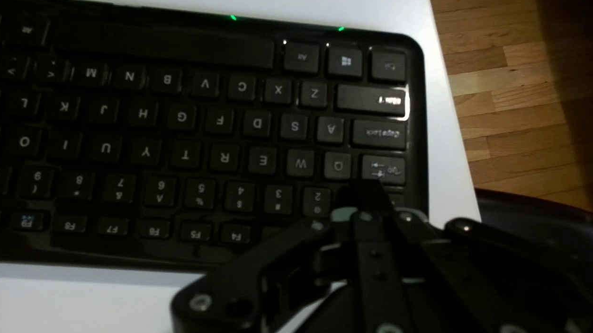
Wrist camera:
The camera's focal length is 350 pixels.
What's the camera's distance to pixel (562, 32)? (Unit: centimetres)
100.8 cm.

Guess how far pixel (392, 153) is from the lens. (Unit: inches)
7.1 in.

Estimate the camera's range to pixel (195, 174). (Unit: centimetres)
17.2 cm.

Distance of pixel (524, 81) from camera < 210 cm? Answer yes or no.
Yes.

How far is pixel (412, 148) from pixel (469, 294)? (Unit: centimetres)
11.1 cm.

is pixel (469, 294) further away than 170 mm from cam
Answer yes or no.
No.

